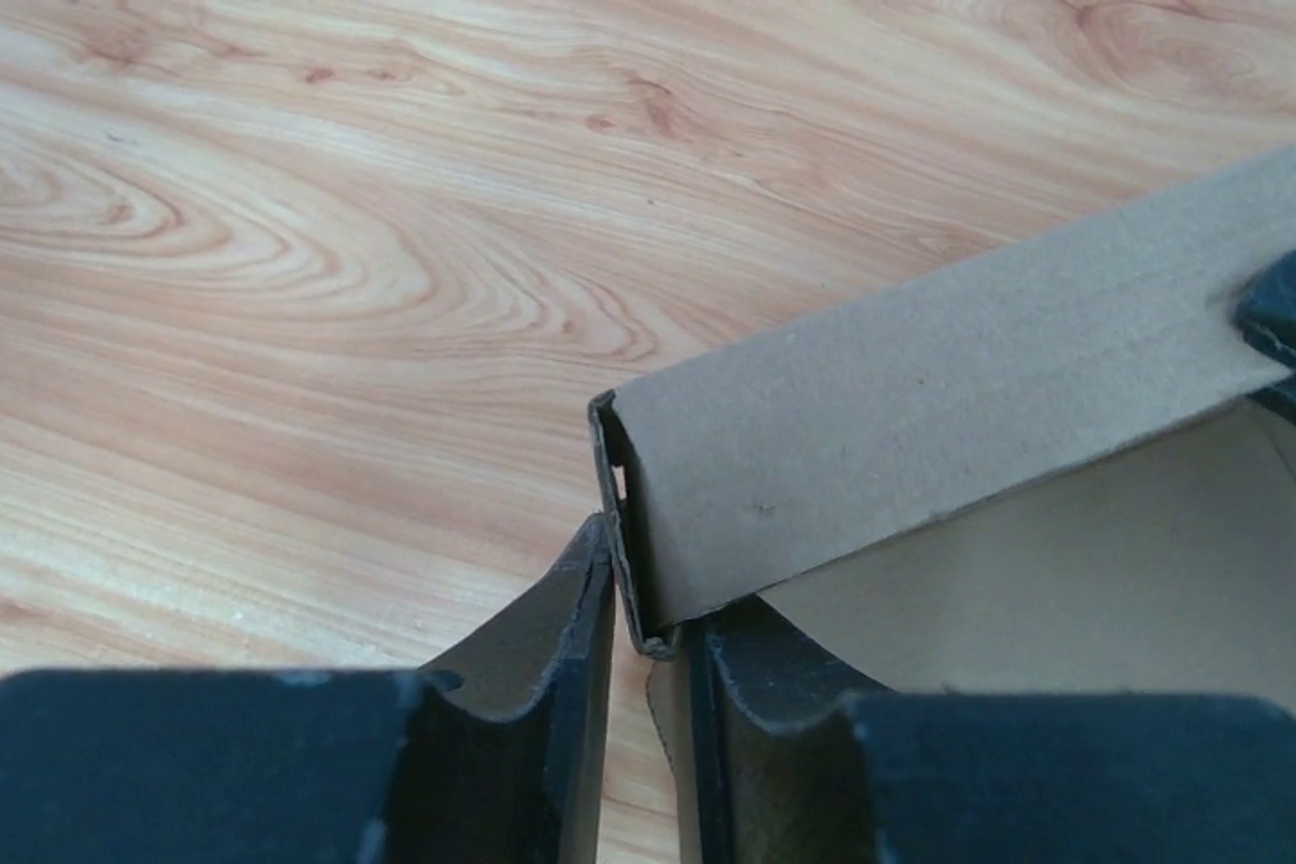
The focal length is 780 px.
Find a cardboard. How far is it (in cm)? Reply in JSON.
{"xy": [816, 440], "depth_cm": 9.7}
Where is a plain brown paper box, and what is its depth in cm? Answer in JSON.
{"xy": [980, 449], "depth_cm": 9.5}
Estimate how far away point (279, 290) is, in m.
0.239
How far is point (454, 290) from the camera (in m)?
0.241
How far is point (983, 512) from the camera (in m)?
0.224
